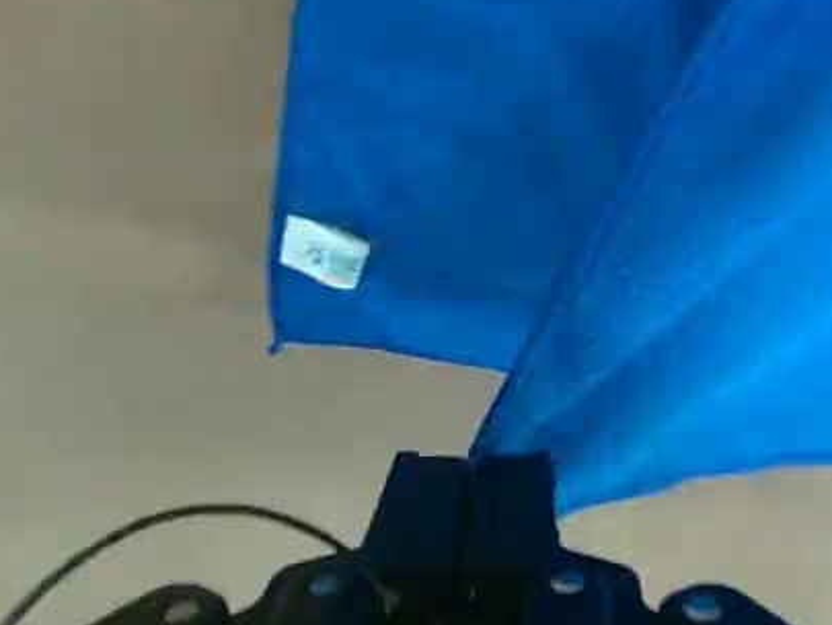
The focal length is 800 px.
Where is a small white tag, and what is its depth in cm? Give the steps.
Location: (327, 251)
Edges: (282, 241), (364, 268)
Size in the image = √((364 - 282)² + (268 - 241)²) = 86 px
Real size ≈ 3.4 cm
Distance = focal length · real size / size in the image = 800 · 3.4 / 86 = 31.6 cm
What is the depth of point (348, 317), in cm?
33.5
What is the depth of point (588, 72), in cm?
28.3
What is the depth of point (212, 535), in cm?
40.1
